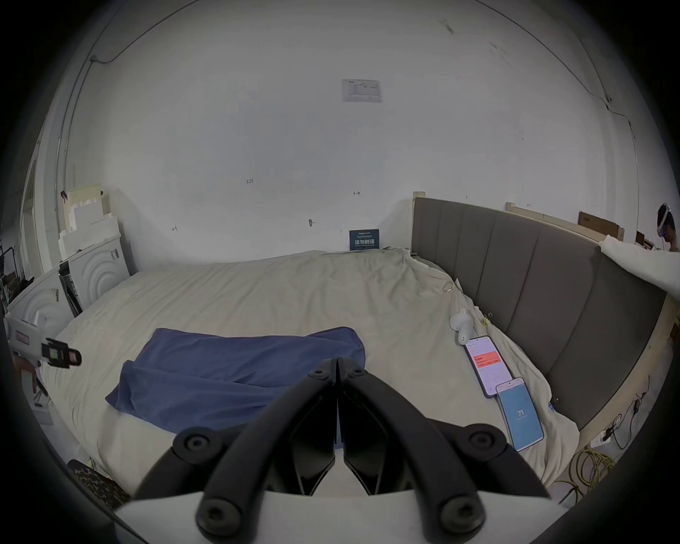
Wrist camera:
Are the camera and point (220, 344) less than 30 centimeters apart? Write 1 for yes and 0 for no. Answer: 0
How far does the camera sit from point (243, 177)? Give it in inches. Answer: About 39.2 inches.
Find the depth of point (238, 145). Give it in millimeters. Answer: About 915 millimeters.
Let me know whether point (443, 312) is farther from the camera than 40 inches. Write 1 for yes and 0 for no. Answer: 0
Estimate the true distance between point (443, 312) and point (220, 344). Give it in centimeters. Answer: About 62.1 centimeters.
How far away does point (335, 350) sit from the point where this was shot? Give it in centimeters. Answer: About 42.8 centimeters.
